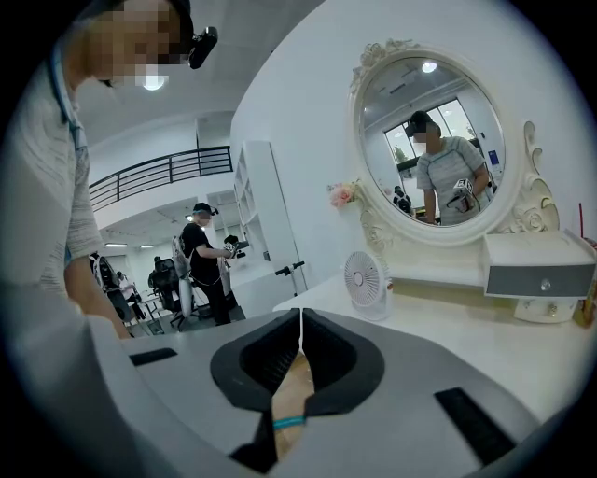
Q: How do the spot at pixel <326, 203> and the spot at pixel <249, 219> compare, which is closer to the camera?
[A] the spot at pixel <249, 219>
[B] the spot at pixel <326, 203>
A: B
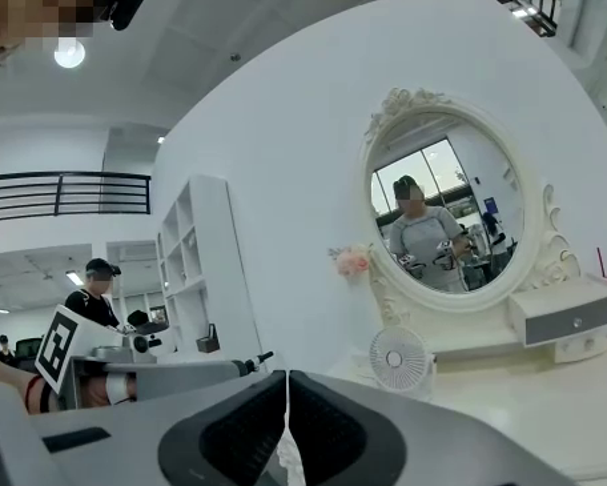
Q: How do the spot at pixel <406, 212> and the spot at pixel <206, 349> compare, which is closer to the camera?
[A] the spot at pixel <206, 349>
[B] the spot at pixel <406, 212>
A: B
